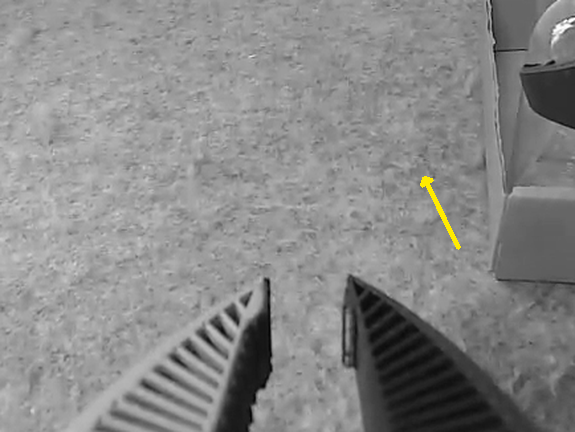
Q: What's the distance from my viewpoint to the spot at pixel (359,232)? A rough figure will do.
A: 10 in
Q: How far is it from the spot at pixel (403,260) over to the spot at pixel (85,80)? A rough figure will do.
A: 9 in
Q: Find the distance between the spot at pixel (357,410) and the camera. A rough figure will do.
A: 9 in
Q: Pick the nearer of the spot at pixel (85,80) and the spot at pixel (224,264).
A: the spot at pixel (224,264)
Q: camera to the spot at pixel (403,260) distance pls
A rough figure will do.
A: 10 in
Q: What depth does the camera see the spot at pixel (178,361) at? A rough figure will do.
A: 4 in
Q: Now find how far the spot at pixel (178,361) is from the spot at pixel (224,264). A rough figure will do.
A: 7 in
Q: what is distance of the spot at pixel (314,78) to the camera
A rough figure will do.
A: 13 in
